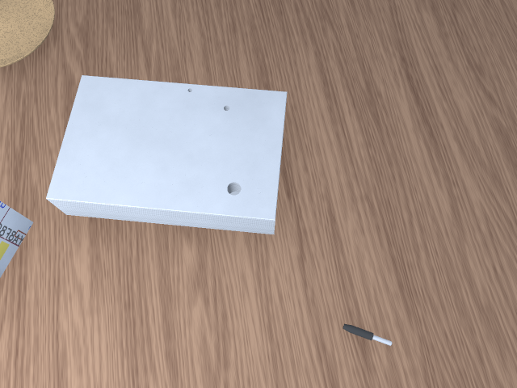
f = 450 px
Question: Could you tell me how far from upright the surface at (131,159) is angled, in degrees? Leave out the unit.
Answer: 90

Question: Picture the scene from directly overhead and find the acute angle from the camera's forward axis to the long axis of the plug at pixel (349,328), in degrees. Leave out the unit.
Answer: 69

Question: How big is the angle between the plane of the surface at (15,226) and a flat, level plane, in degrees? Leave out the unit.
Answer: 90

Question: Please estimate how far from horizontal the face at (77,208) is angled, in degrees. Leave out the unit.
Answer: 90

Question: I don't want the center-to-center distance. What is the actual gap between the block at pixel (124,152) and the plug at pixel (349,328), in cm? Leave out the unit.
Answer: 11

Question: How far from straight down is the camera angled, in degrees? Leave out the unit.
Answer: 21

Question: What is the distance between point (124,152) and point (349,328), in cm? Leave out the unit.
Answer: 27

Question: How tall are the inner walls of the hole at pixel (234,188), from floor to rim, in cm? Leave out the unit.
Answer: 2

